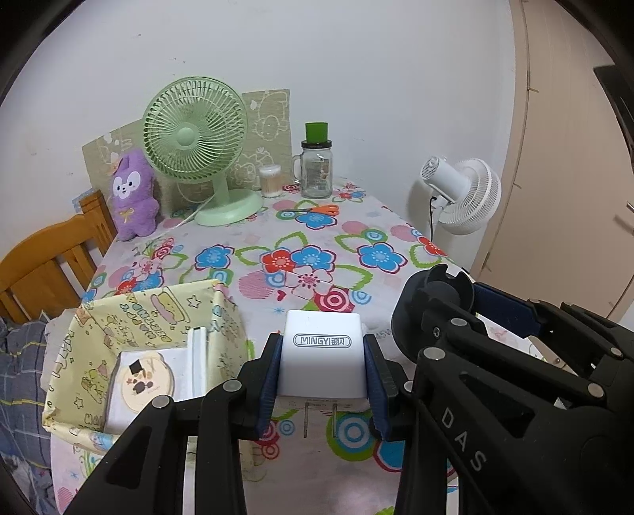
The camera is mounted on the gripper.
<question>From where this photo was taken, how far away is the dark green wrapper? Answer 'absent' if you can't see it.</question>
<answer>absent</answer>
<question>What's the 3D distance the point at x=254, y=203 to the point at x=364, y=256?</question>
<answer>29.7 centimetres</answer>
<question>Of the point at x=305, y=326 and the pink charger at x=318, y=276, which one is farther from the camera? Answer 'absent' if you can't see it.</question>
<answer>absent</answer>
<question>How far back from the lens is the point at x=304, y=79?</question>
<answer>48.6 centimetres</answer>
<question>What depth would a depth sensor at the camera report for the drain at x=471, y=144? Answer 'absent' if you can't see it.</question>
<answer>absent</answer>
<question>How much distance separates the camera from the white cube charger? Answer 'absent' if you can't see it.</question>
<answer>10.5 centimetres</answer>
